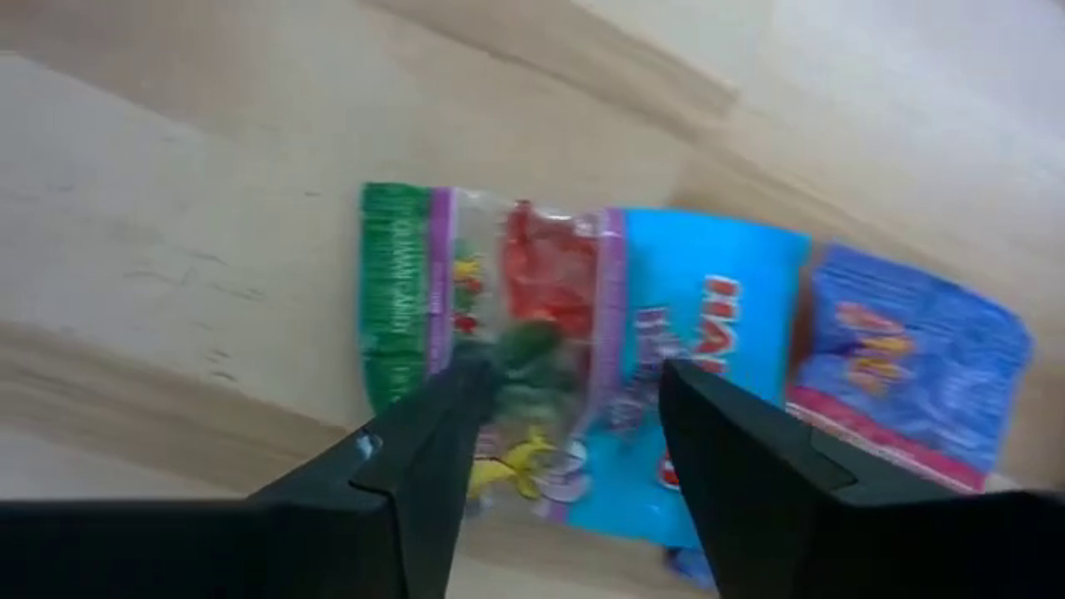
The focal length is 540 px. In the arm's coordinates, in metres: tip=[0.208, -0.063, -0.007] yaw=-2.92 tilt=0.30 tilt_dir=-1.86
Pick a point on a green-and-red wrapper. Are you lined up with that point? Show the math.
Green-and-red wrapper: at (498, 340)
Going straight down, the gripper lands at: (580, 387)
Error right in the picture ≈ -0.016 m
Error up in the picture ≈ 0.009 m
Picture right, in the arm's axes = (cos(yaw), sin(yaw)) = (cos(-2.92), sin(-2.92)) = (-0.976, -0.220)
Picture up, in the arm's axes = (-sin(yaw), cos(yaw)) = (0.220, -0.976)
Move = error right × picture right + error up × picture up = -0.016 × (-0.976, -0.220) + 0.009 × (0.220, -0.976) = (0.018, -0.005) m
Target = tip + move = (0.208, -0.063) + (0.018, -0.005) = (0.226, -0.068) m
Length of the move = √(0.018² + (-0.005)²) = 0.019 m
Lined up (within 0.02 m)? 0.019 < 0.02, so yes
